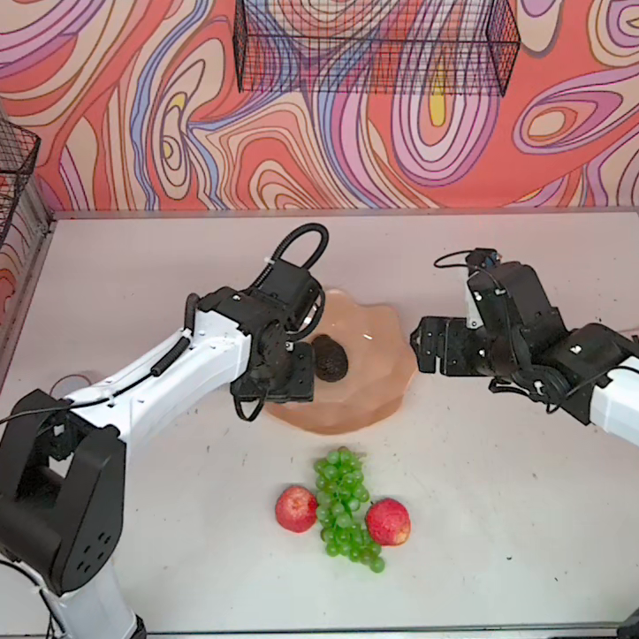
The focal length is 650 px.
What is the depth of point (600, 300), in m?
1.119
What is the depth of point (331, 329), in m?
1.032
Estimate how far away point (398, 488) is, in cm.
90.1
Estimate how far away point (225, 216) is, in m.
1.279
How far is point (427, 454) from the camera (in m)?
0.930
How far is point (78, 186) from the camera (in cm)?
122.0
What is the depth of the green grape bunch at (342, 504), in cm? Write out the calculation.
Edge pixels: (331, 449), (354, 559)
True size: about 13.9 cm
Apparent size = sqrt((354 - 331)^2 + (559 - 449)^2) = 112 px
Depth = focal length * true size / apparent size = 650 * 13.9 / 112 = 80.7 cm
